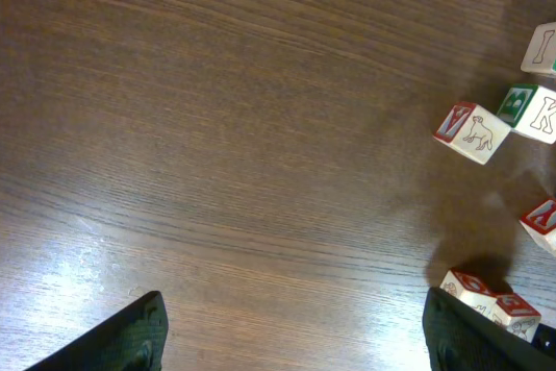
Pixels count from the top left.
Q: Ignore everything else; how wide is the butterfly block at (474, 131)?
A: roughly 4 cm
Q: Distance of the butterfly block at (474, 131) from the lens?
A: roughly 22 cm
